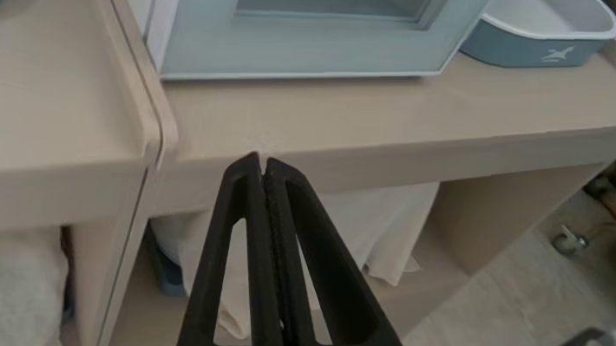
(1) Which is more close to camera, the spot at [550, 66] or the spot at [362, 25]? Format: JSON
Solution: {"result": "spot at [362, 25]"}
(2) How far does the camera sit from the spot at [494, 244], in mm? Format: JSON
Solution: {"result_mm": 1234}
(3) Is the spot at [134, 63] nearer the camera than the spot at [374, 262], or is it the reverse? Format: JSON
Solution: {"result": "spot at [134, 63]"}
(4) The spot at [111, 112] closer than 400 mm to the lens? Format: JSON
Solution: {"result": false}
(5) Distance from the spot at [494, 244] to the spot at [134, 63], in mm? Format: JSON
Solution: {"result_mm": 936}
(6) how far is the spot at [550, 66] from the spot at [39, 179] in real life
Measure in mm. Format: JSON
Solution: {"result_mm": 778}
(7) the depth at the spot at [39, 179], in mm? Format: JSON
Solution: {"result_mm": 443}
